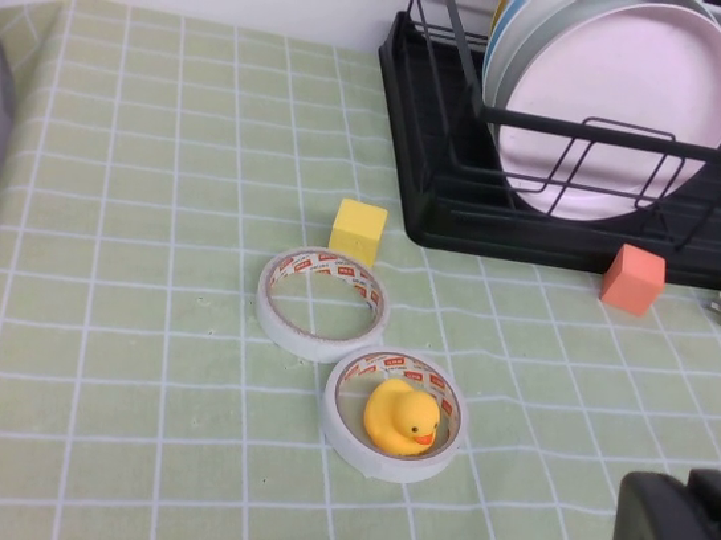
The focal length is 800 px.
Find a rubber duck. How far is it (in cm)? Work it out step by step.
Pixel: (396, 416)
Edges: (367, 403), (435, 437)
Size in the image = √((435 − 367)² + (437 − 403)²) = 76 px
Physical size ≈ 4.9 cm
Depth = focal length × physical size / size in the image = 800 × 4.9 / 76 = 51.6 cm
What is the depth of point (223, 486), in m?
0.456
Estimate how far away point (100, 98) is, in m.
0.658
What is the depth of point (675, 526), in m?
0.093
